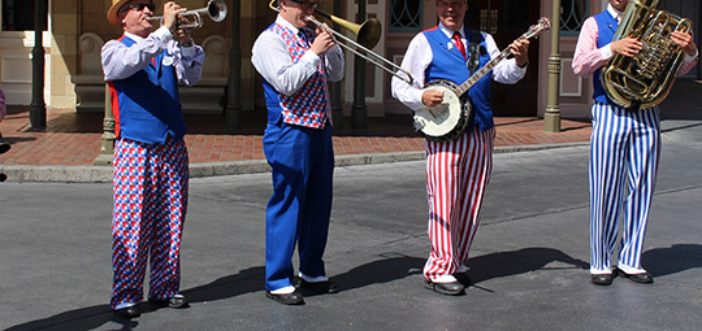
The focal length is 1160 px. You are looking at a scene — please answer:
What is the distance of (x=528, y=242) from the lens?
27.7 ft

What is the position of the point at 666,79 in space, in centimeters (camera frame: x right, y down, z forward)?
(188, -51, 683)

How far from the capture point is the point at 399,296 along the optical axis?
22.3 feet

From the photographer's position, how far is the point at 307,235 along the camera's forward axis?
684cm

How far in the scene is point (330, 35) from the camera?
6.32 metres

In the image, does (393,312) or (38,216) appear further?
(38,216)

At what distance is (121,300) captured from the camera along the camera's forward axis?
6305 mm

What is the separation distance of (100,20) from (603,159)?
36.6 ft

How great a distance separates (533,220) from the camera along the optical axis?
9.33m

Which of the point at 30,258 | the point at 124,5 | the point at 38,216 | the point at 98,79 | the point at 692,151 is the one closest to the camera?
the point at 124,5

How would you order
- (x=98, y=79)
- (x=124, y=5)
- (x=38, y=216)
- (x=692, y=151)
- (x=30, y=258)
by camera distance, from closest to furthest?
1. (x=124, y=5)
2. (x=30, y=258)
3. (x=38, y=216)
4. (x=692, y=151)
5. (x=98, y=79)

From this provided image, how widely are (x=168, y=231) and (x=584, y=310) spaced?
2354 mm

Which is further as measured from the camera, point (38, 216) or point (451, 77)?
point (38, 216)

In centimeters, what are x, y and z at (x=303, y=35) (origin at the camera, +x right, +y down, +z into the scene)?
(-27, -74, 659)

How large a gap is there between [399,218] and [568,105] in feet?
26.1

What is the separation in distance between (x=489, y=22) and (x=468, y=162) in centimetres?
995

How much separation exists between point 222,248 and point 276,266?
5.27ft

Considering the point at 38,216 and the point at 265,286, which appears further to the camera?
the point at 38,216

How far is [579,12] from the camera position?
16.5 metres

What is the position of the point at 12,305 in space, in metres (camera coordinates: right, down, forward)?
(-1.88, 0.78, 6.53)

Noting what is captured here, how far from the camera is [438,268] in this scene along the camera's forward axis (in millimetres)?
6881

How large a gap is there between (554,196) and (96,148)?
5.24 m

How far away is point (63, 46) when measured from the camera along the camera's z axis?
16.8 m
